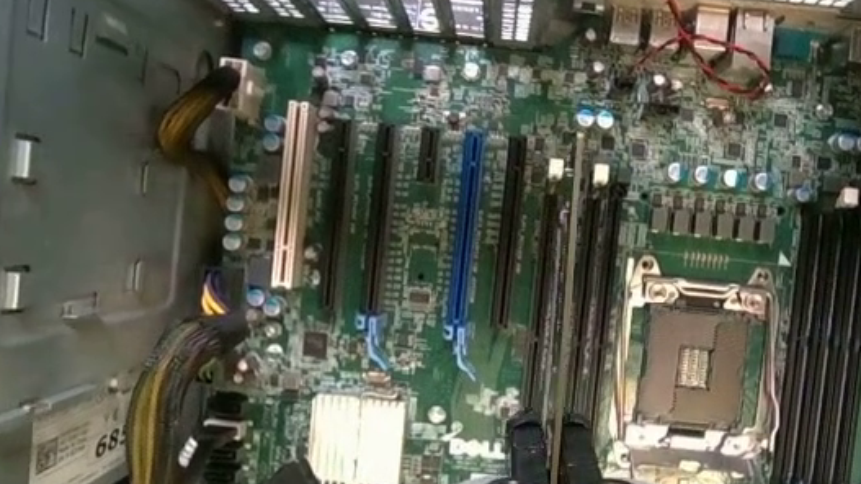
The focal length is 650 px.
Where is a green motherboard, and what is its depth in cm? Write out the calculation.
Location: (489, 188)
Opposite edges: (222, 263), (794, 259)
Apparent size = √((794 - 222)² + (263 - 259)²) = 572 px
Actual size ≈ 27.6 cm
Depth = focal length · actual size / apparent size = 650 · 27.6 / 572 = 31.4 cm
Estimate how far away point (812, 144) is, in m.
0.309
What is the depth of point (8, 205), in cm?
18.1
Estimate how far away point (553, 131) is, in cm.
30.8
